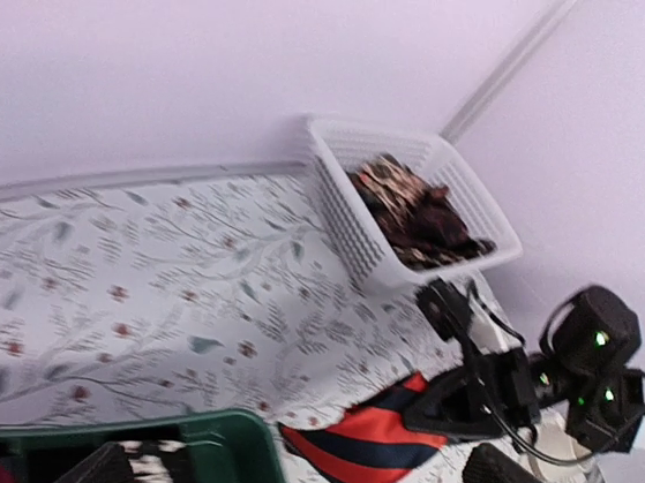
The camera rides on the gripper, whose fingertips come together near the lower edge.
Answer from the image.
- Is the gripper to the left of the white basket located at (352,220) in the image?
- yes
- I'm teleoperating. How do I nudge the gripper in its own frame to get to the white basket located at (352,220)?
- 6.4 cm right, 5.8 cm down and 38.3 cm forward
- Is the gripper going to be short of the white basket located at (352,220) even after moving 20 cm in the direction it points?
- yes
